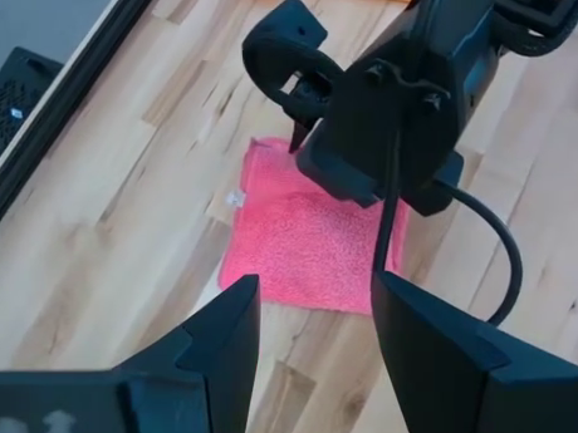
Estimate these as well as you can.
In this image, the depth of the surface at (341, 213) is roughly 14.7in.
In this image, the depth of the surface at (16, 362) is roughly 14.8in.
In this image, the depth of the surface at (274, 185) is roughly 15.1in.
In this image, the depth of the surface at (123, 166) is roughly 16.4in.
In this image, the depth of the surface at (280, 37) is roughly 10.8in.
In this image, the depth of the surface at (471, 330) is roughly 2.8in.
